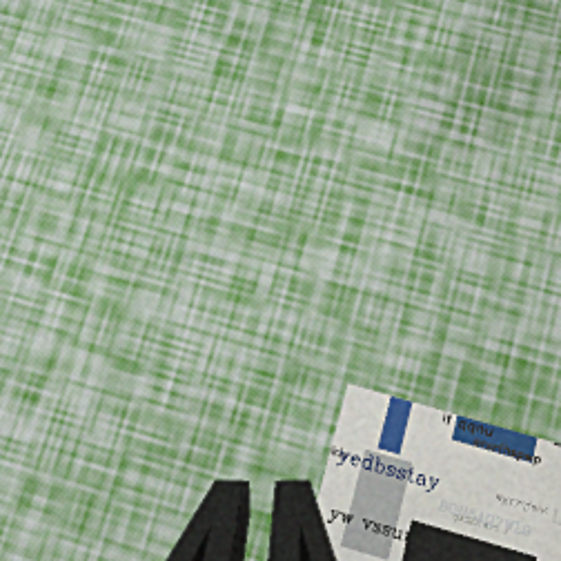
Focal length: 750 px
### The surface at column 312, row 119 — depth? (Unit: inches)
6.9 inches

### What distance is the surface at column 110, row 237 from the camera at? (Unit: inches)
6.9 inches

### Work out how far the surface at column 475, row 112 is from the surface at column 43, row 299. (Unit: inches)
4.3 inches

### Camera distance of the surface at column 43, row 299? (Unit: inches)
6.9 inches

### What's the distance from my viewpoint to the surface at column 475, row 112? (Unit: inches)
6.8 inches

